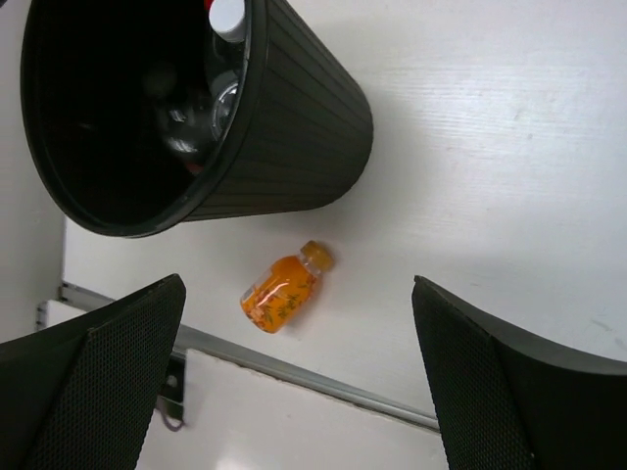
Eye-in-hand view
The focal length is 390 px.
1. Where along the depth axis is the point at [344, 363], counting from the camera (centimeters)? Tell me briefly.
Roughly 48.3 centimetres from the viewpoint.
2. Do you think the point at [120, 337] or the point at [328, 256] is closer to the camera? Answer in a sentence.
It's the point at [120, 337].
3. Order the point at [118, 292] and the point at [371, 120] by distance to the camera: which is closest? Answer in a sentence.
The point at [371, 120] is closer to the camera.
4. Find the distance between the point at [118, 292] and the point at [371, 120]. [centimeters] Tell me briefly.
Roughly 53.0 centimetres in a straight line.
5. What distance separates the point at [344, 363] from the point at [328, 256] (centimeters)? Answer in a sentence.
The distance is about 13.9 centimetres.
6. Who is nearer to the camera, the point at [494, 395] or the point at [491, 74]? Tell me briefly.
Going with the point at [494, 395].
